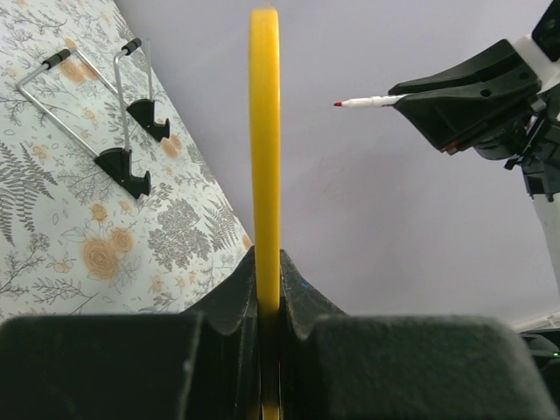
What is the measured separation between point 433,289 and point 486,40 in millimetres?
480

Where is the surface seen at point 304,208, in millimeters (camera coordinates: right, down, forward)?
(67, -9, 725)

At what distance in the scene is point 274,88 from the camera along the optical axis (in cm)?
6.5

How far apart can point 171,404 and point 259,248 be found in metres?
0.050

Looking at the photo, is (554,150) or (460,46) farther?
(460,46)

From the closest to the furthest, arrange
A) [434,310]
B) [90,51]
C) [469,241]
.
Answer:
1. [90,51]
2. [469,241]
3. [434,310]

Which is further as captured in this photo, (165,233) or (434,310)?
(434,310)

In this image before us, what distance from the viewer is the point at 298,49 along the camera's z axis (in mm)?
653

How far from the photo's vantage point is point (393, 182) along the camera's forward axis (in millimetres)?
680

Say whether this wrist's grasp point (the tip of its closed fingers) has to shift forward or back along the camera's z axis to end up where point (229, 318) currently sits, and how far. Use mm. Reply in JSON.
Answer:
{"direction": "back", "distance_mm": 74}

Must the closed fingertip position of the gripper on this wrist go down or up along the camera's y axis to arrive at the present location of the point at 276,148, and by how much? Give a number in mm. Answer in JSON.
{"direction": "up", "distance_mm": 31}

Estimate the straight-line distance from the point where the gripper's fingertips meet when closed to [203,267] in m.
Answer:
0.379

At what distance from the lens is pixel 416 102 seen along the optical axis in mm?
306

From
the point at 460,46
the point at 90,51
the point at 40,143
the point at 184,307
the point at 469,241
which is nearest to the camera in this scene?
the point at 40,143

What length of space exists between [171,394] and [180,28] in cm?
78.5

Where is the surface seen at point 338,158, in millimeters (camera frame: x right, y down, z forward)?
(130, -109, 688)

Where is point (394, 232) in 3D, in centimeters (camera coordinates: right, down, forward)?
(24.9, 3.9, 70.6)

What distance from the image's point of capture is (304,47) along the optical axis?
2.134 feet

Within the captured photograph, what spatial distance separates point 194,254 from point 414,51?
1.714 feet

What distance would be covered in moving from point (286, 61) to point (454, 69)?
1.311ft

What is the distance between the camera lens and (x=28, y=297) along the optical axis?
26.7cm

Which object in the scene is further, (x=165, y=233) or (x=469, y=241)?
(x=469, y=241)

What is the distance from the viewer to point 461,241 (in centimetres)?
68.6

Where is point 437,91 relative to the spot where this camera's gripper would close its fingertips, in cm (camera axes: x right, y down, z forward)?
(15.1, -12.9, 16.1)

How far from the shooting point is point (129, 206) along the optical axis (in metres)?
0.426

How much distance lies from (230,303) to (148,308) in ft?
1.064

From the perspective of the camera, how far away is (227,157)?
28.52 inches
